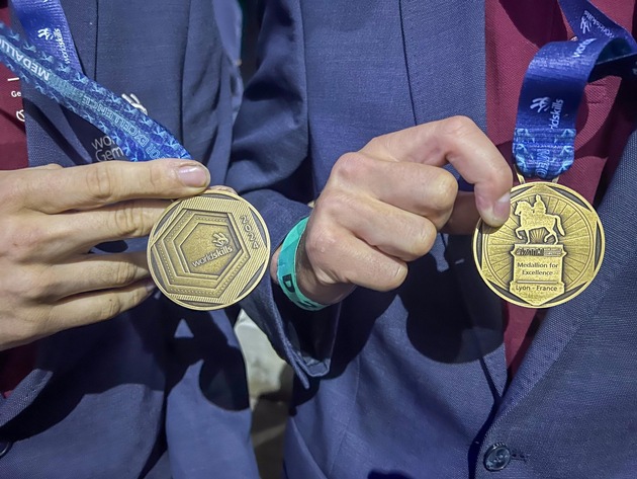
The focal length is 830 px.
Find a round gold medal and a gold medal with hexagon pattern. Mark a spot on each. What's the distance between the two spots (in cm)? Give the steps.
Round gold medal: at (541, 246), depth ≈ 44.3 cm
Gold medal with hexagon pattern: at (208, 250), depth ≈ 45.4 cm
Offset in the image plane ≈ 18.0 cm
Depth offset = 45.4 - 44.3 = 1.1 cm
Total distance = sqrt(offset in the image plane^2 + depth offset^2) = sqrt(18.0^2 + 1.1^2) = 18.0 cm
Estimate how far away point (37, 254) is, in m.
0.43
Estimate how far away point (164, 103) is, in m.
0.51
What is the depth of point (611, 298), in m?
0.47
